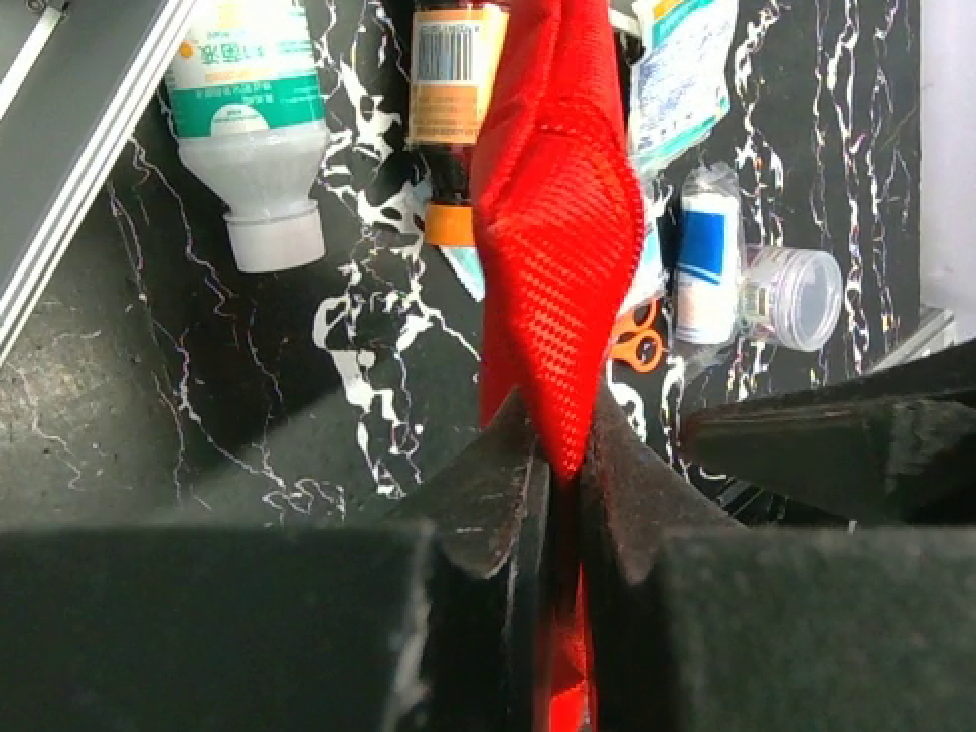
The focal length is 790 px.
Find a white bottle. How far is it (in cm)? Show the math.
Pixel: (240, 79)
Endpoints: (173, 118), (318, 93)
Size in pixels = √((318 - 173)² + (118 - 93)²) = 147 px
Physical size ≈ 4.3 cm
Distance from the camera = focal length · physical size / size in pixels = 790 · 4.3 / 147 = 23.1 cm
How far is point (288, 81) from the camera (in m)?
0.237
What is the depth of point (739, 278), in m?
0.447
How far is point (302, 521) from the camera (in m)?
0.310
